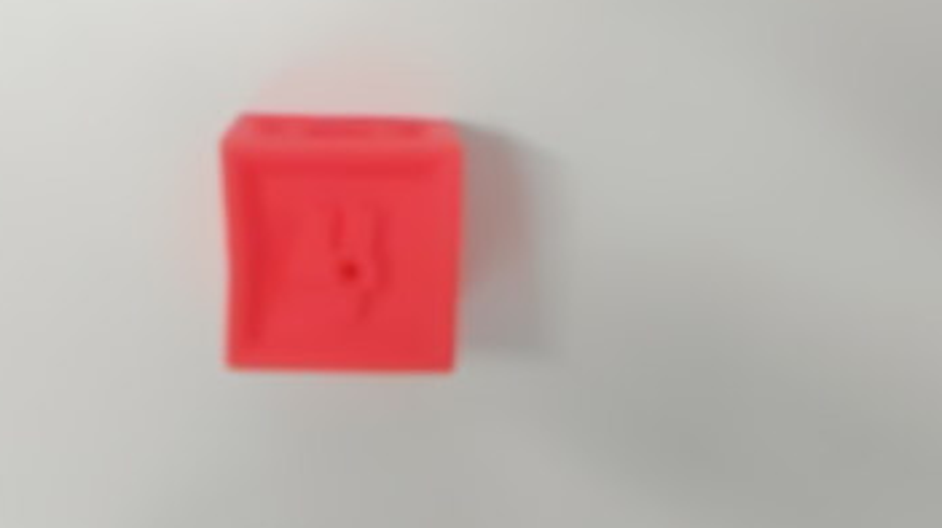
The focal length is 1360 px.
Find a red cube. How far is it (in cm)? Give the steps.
Position in the image: (342, 205)
Edge pixels: (230, 241), (460, 246)
Size in pixels = sqrt((460 - 230)^2 + (246 - 241)^2) = 230 px
Real size ≈ 5.2 cm
Depth = focal length * real size / size in pixels = 1360 * 5.2 / 230 = 30.7 cm
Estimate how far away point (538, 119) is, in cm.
34.8
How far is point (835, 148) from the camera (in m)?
0.35
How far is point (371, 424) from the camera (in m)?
0.37
